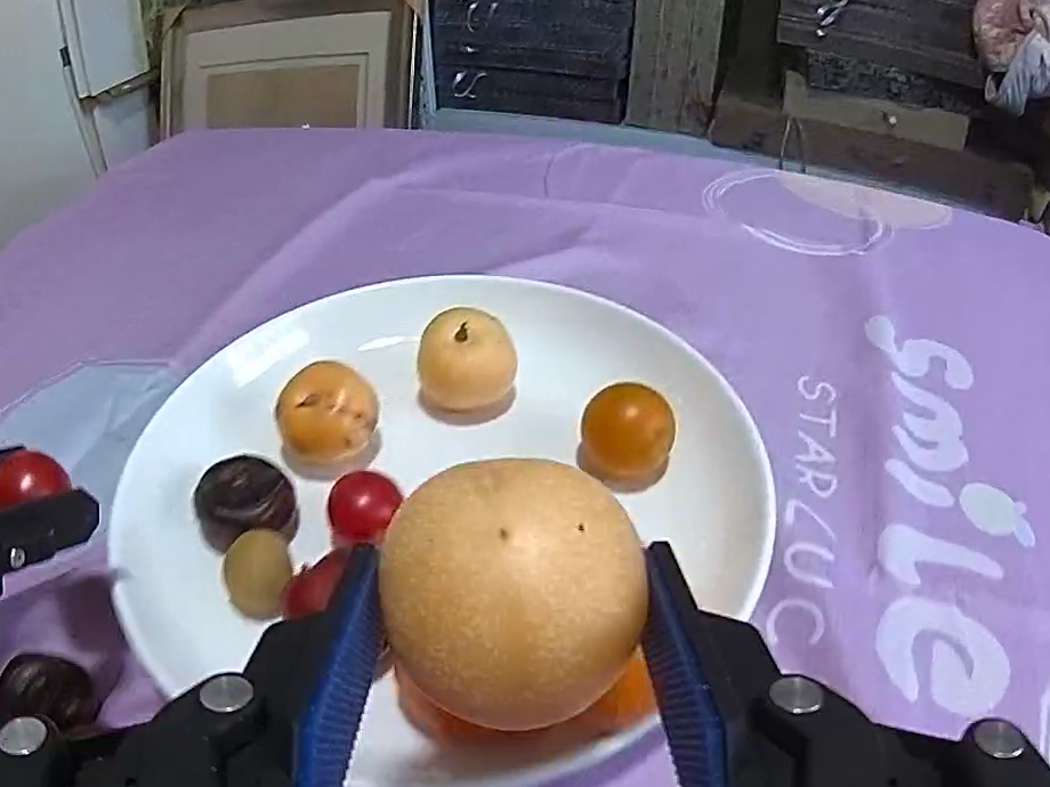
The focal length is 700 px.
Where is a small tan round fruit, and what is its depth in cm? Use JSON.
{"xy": [509, 566], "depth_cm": 9.9}
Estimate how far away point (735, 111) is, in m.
1.153
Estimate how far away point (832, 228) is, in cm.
47.7
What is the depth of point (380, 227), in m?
0.494
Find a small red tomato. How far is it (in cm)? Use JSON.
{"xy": [21, 473], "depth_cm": 18.0}
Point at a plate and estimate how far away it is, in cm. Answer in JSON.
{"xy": [712, 500], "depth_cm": 26.3}
